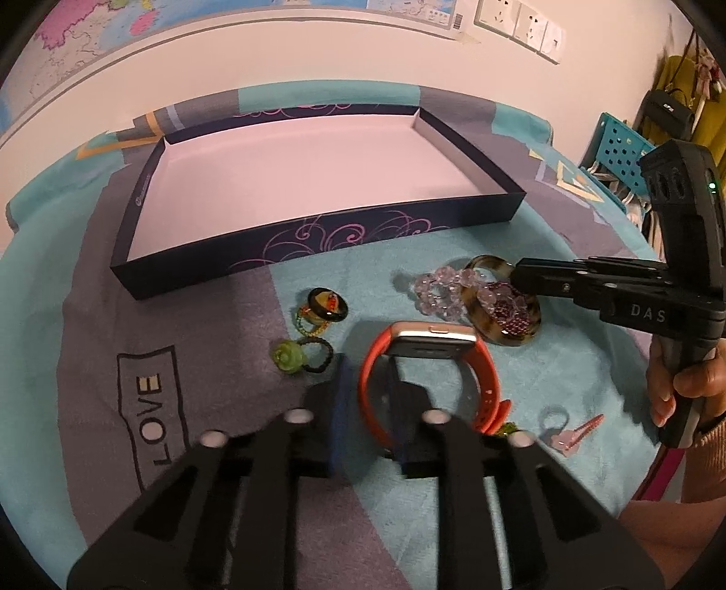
Which sits closer to the camera, pixel (436, 225) or pixel (355, 379), in this frame?
Answer:
pixel (355, 379)
In terms of distance from the camera, by what margin does pixel (350, 154) exceed pixel (280, 305)? Measure in cm. Number only.
Answer:
9.6
Estimate, in the real 3D scene, the distance from pixel (355, 379) to pixel (134, 195). Measure in cm. Number only.
Answer:
19.7
What's the distance to pixel (375, 213) from the camera position? Measure in cm. Number only.
Answer:
15.6
i need the depth for pixel (134, 195)
Measure in cm. Number only.
Answer:
14.1
What depth would a depth sensor at the camera report for pixel (456, 410)? Measure in cm. Number only.
Answer:
12.2
Using depth, how far is pixel (456, 410) from pixel (375, 213)? Measure in cm. Number only.
Answer:
11.5
If I drew a straight line from pixel (350, 154) to pixel (280, 305), how long would it be? Measure in cm. Number only.
Answer:
17.1
